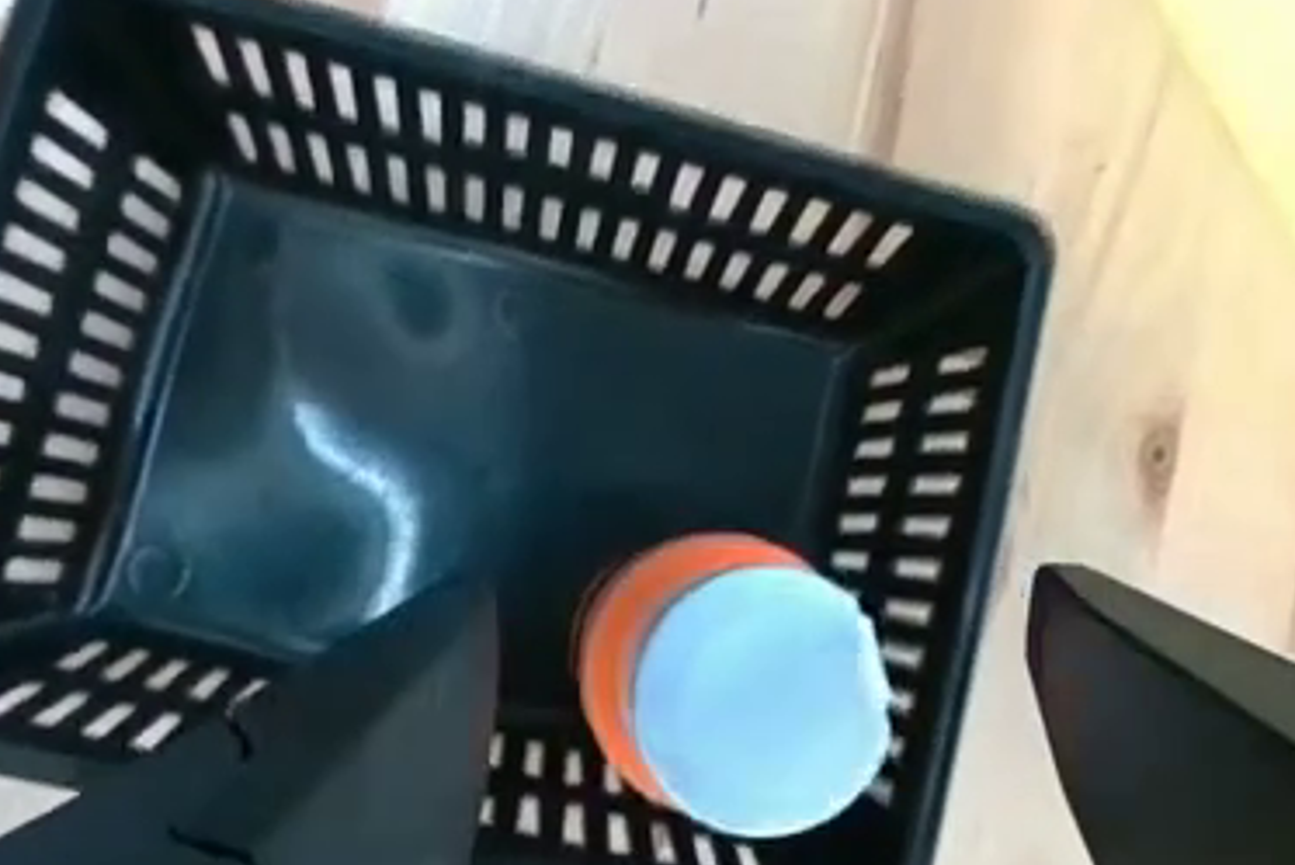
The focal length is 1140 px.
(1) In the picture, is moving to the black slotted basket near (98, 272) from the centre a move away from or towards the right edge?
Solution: away from
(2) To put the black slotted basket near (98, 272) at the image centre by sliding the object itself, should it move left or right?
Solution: right
